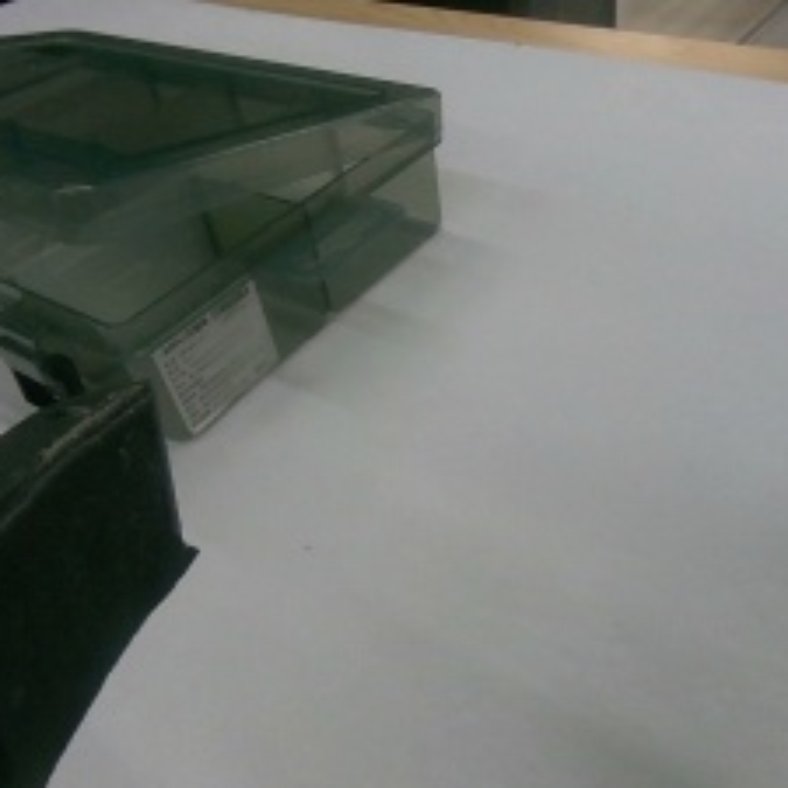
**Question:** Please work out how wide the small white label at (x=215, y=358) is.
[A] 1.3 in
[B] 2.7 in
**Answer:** A

